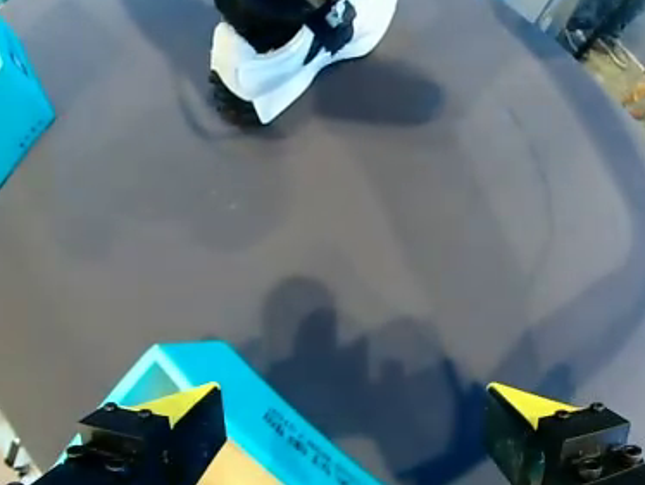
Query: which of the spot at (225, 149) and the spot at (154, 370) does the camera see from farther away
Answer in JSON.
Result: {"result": "spot at (225, 149)"}
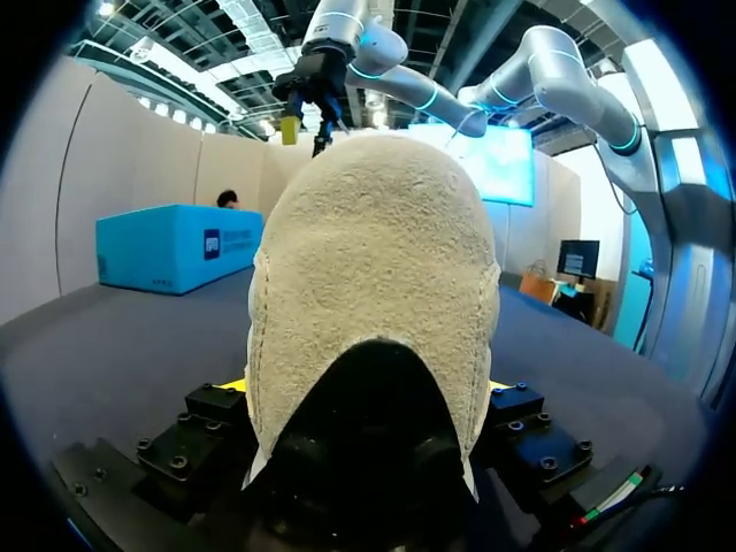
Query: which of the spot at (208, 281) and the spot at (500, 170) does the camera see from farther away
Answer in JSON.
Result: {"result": "spot at (500, 170)"}
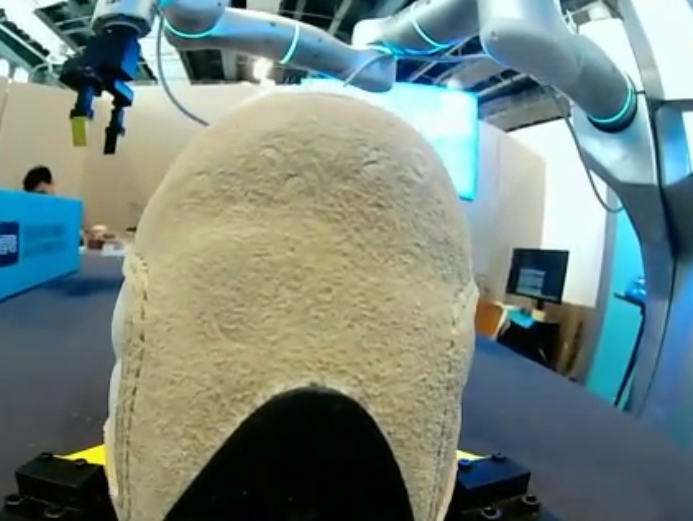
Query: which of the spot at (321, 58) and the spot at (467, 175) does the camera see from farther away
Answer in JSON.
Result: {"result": "spot at (467, 175)"}
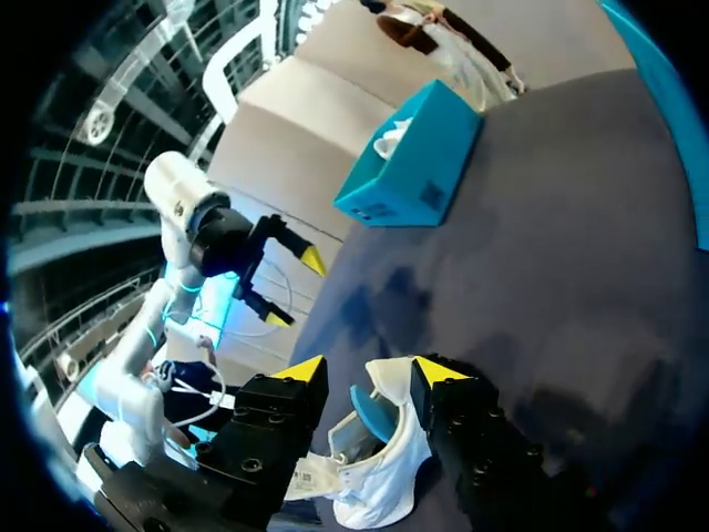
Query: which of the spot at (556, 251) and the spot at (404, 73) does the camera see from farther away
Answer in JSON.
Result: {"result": "spot at (404, 73)"}
